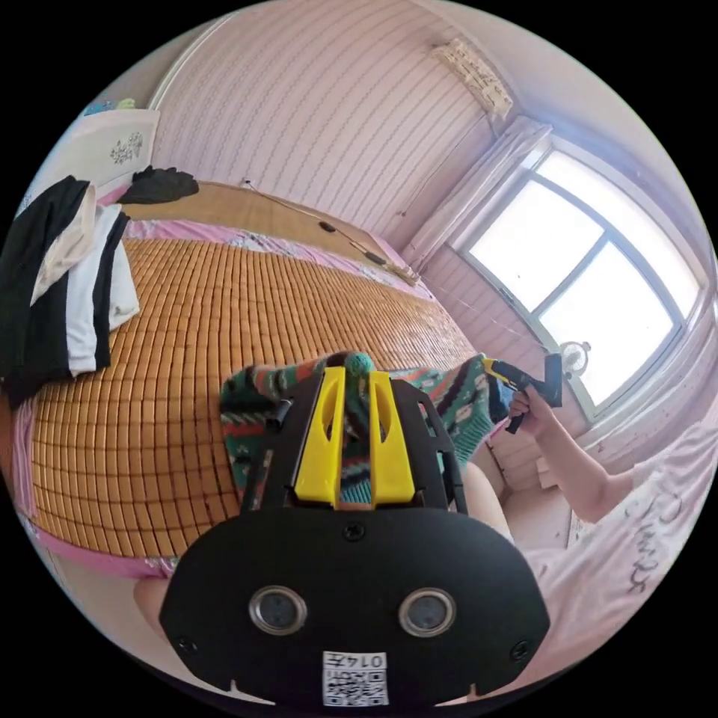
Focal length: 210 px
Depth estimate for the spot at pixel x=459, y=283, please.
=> ~2903 millimeters
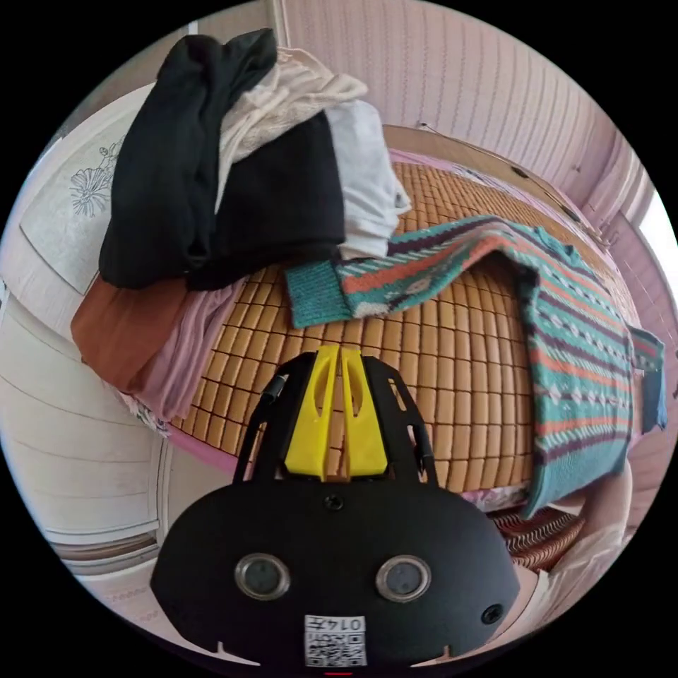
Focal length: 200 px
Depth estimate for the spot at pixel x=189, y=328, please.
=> ~339 millimeters
